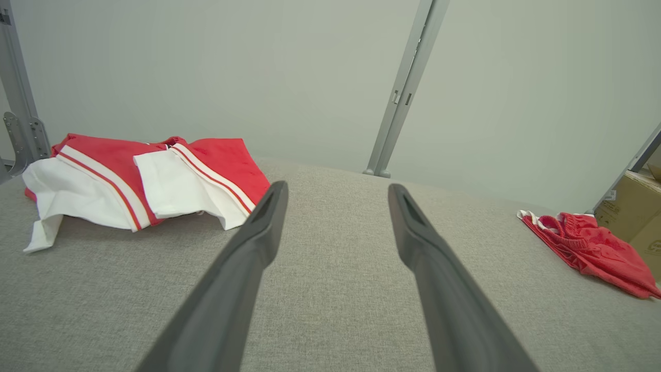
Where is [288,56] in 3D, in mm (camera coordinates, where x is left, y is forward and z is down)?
(102, 586, -332)

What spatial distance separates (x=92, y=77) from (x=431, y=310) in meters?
0.796

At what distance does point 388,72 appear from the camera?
2.150ft

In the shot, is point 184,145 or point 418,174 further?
point 418,174

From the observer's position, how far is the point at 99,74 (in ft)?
1.751

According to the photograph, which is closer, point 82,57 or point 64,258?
point 64,258

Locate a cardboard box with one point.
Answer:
(632,206)

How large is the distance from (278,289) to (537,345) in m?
0.256

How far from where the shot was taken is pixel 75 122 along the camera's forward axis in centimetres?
57.9

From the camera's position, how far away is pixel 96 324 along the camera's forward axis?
0.546 feet

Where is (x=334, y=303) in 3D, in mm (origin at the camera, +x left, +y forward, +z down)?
(-2, 226, 96)

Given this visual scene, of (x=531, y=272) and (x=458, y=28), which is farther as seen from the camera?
(x=458, y=28)

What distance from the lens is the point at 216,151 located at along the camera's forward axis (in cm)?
32.5

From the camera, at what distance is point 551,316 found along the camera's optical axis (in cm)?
26.9

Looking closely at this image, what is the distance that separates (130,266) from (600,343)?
476 mm

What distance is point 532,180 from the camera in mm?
910

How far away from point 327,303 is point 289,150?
1.821 feet

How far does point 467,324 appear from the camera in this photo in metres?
0.060
